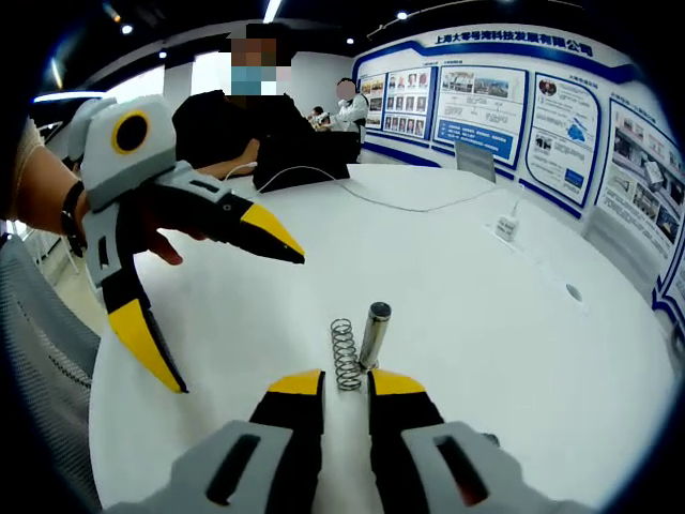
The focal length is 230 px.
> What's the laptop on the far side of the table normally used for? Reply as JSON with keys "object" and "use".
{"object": "laptop", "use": "general computing work such as typing, browsing and running software"}
> Can you measure pixel (507, 119) to the spring at pixel (343, 353)?
about 95.1in
> Which is nearer to the camera, would you say: pixel (453, 224) or the spring at pixel (343, 353)?
the spring at pixel (343, 353)
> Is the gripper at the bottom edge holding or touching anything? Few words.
Not clearly holding anything; jaws open near small metal parts
> Range to pixel (507, 119)?
about 54.2in
> Please tell me the depth of pixel (484, 137) as seen from the camera.
about 67.6in
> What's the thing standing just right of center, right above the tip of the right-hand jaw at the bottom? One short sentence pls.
It's a shiny, silver metal cylinder.
